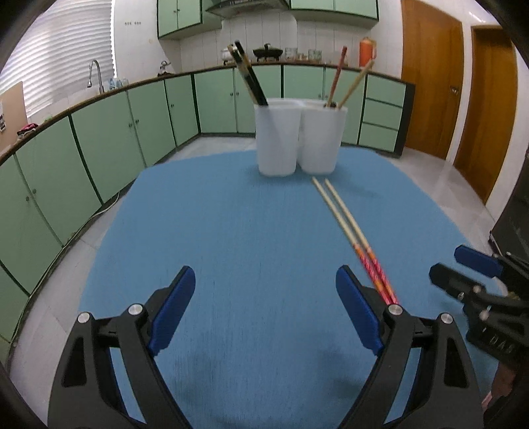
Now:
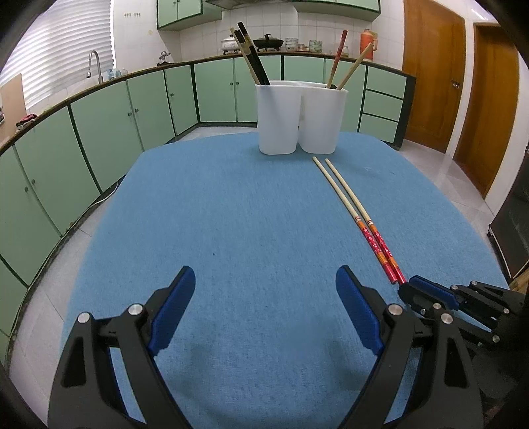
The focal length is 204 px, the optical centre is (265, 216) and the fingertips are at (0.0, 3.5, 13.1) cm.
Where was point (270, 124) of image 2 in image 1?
[269, 146]
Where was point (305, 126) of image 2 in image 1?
[304, 146]
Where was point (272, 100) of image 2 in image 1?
[270, 122]
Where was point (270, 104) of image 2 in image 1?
[269, 126]
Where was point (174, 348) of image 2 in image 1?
[177, 355]
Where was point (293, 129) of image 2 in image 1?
[292, 150]
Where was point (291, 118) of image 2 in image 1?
[290, 140]
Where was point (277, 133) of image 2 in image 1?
[276, 154]
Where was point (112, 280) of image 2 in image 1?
[113, 288]
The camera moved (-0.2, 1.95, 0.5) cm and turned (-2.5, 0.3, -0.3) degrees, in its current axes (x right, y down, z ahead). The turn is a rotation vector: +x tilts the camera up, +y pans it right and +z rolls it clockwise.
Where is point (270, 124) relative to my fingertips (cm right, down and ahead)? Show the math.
Match in image 1: (269, 146)
Lens distortion: too large to triangulate
Depth ≈ 30.0 cm
Right of the camera ≈ 0.8 cm
Down from the camera ≈ -14.5 cm
From the fingertips = (right, down, depth) - fingertips = (0.8, -14.5, 30.0) - (0.0, 3.5, 13.1) = (0.8, -18.0, 16.9) cm
Is that point where the fingertips would close? no
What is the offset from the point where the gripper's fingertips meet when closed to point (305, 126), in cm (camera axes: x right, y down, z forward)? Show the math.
Match in image 1: (304, 146)
Lens distortion: too large to triangulate
Depth ≈ 31.3 cm
Right of the camera ≈ 6.7 cm
Down from the camera ≈ -15.1 cm
From the fingertips = (right, down, depth) - fingertips = (6.7, -15.1, 31.3) - (0.0, 3.5, 13.1) = (6.7, -18.6, 18.2) cm
Is that point where the fingertips would close? no
